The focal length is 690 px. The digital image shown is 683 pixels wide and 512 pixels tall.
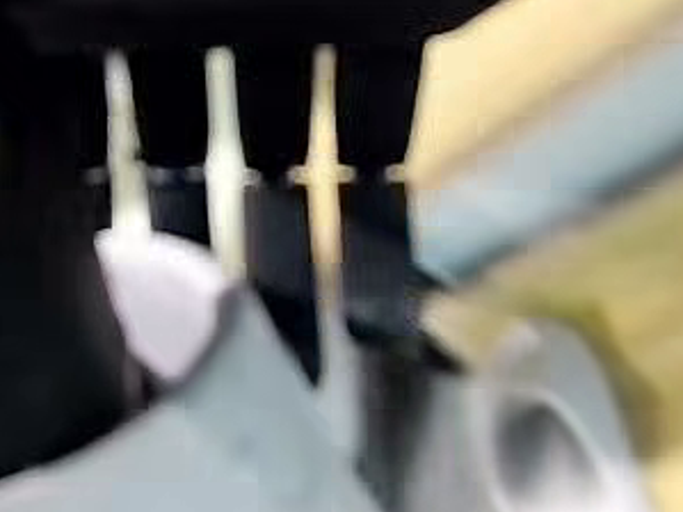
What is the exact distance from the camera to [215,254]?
0.446 ft

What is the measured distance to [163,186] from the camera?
0.430 feet

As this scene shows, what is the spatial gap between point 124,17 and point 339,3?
0.02 metres

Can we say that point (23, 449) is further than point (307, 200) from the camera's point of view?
No

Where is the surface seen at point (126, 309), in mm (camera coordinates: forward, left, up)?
(77, 24, -6)

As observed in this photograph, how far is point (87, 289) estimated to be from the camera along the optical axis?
0.07m

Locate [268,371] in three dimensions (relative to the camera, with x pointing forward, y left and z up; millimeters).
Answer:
(80, 8, -13)

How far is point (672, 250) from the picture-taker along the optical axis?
22.07 inches

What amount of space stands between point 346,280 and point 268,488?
57 mm

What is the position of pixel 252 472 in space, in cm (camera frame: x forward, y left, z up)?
(7.6, 1.0, -2.3)

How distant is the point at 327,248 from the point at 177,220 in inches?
1.23

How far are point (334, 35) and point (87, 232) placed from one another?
0.03 m

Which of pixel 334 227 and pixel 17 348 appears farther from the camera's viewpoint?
pixel 334 227

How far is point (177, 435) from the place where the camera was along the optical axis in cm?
6.9

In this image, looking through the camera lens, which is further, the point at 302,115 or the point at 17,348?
the point at 302,115

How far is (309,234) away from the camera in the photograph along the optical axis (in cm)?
13.7

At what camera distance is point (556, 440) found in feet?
1.74

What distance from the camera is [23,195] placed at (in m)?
0.06

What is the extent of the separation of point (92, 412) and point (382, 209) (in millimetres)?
75

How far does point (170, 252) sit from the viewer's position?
0.274ft
